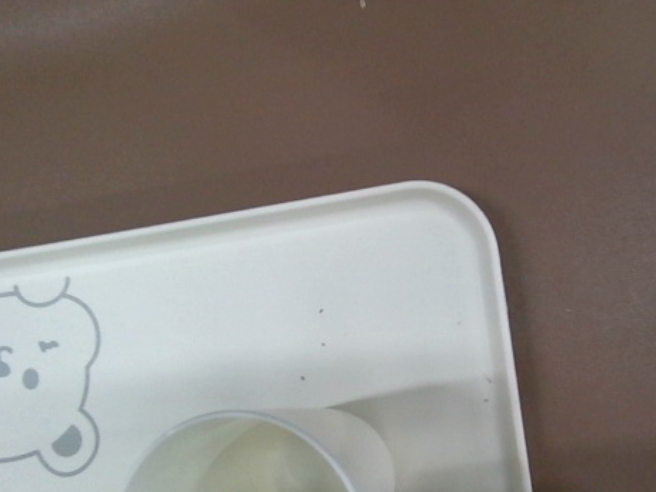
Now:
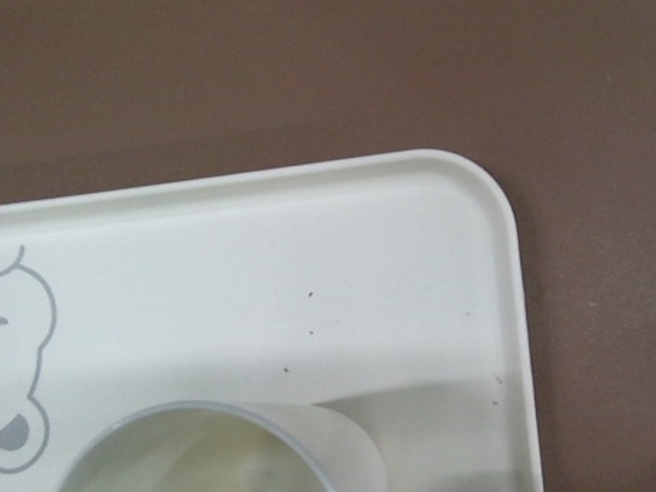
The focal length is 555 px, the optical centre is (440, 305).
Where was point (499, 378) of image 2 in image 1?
[489, 378]
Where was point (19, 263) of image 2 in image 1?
[65, 293]
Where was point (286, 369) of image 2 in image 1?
[303, 377]
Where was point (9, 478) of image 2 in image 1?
[66, 480]
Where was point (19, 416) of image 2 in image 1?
[72, 427]
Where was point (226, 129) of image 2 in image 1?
[240, 167]
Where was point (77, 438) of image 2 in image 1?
[124, 444]
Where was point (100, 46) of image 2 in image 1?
[126, 97]
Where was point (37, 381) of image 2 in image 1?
[87, 395]
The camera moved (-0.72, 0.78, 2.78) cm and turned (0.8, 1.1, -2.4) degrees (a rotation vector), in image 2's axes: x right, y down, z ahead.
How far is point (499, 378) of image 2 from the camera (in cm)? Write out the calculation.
In image 1: (489, 378)
Lens distortion: small
With the camera's turn undone = (489, 378) rotated by (-0.8, -1.1, 2.4) degrees = (475, 388)
Parallax in x = 475 - 499 = -24 px
Pixels from centre = 475 - 440 = 35 px
Depth = (focal length * move right - pixels from centre * move ahead) / parallax = (555 * (-0.72) - 35 * 2.78) / (-24) = (-399.6 - 97.3) / (-24) = -496.9 / (-24) = 20.7 cm
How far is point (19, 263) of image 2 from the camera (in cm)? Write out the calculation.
In image 1: (65, 293)
Lens distortion: small
With the camera's turn undone = (65, 293) rotated by (-0.8, -1.1, 2.4) degrees = (50, 285)
Parallax in x = 50 - 19 = 31 px
Pixels from centre = 50 - 440 = -390 px
Depth = (focal length * move right - pixels from centre * move ahead) / parallax = (555 * (-0.72) - (-390) * 2.78) / 31 = (-399.6 - (-1084.2)) / 31 = 684.6 / 31 = 22.1 cm
